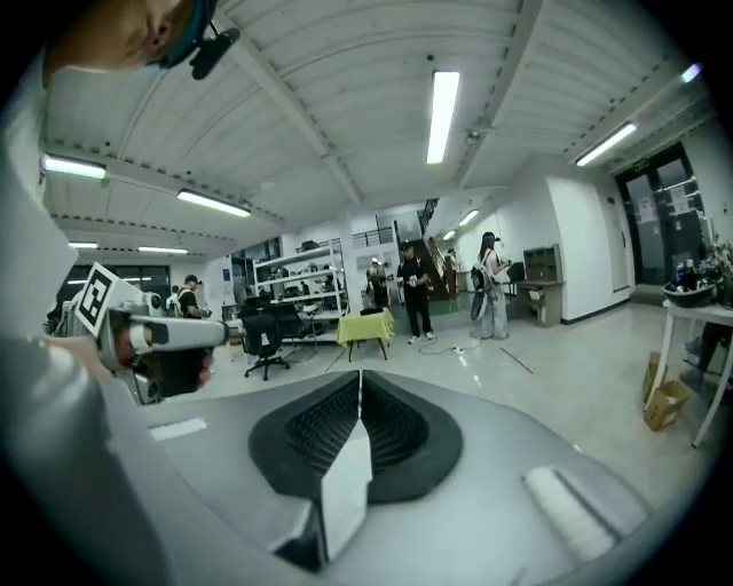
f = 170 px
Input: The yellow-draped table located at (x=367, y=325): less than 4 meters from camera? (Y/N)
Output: Y
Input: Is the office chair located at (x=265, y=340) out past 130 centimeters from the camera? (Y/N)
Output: Y
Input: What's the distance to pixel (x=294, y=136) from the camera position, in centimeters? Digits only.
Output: 165.5
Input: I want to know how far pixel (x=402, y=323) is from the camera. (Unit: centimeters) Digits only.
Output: 363.6
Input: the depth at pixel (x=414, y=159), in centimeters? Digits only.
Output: 241.0
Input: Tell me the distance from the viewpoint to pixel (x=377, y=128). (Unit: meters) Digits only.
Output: 1.738
